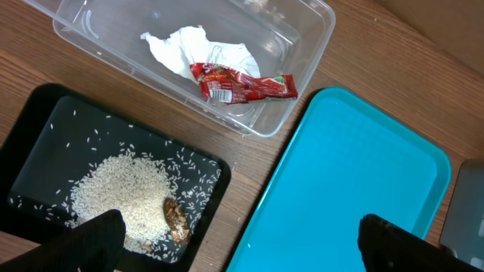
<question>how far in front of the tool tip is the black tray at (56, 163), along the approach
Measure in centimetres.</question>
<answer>About 20.9 centimetres.</answer>
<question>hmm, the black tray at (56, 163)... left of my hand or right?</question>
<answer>Left.</answer>
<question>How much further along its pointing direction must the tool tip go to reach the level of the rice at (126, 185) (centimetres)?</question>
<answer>About 21.0 centimetres.</answer>
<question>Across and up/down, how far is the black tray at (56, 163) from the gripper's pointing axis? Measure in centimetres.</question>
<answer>25.3 centimetres left / 10.6 centimetres down.</answer>
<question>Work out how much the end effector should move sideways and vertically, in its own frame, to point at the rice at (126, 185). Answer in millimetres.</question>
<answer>165 millimetres left / 143 millimetres down.</answer>
